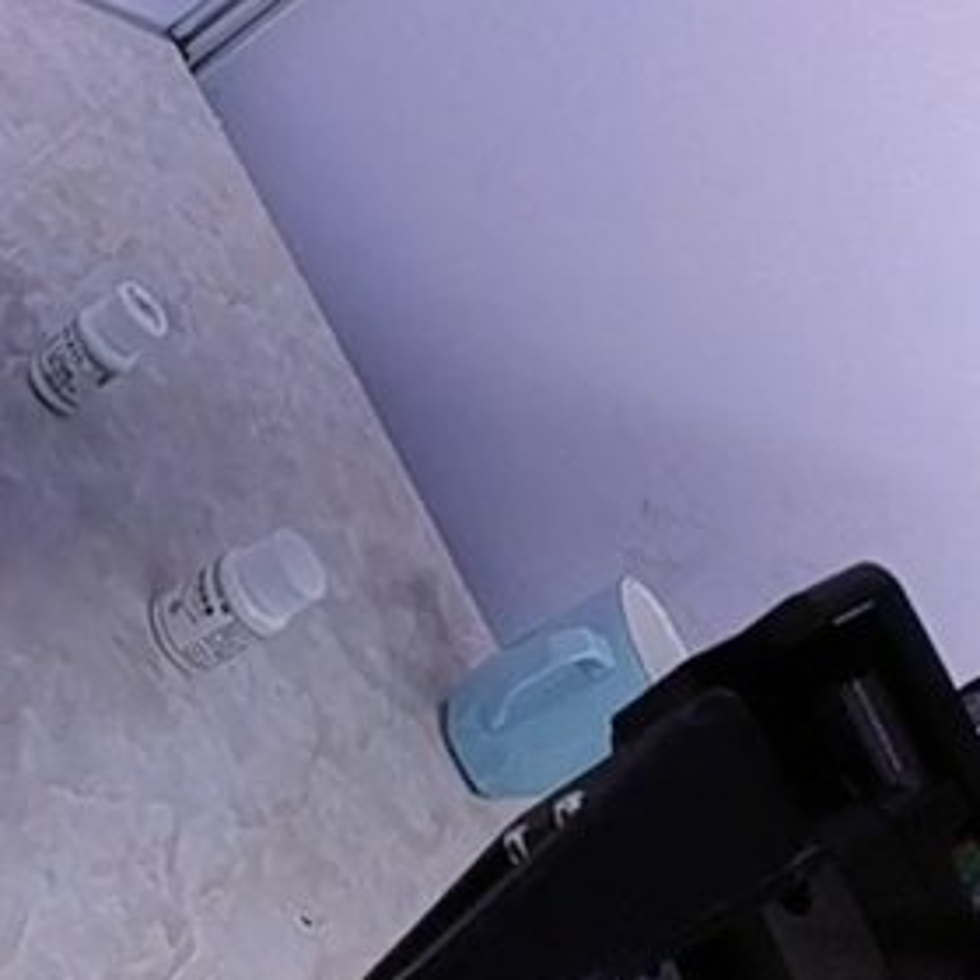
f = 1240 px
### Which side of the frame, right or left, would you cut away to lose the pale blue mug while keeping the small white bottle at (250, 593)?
right

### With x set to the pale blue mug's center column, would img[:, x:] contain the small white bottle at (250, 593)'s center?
no

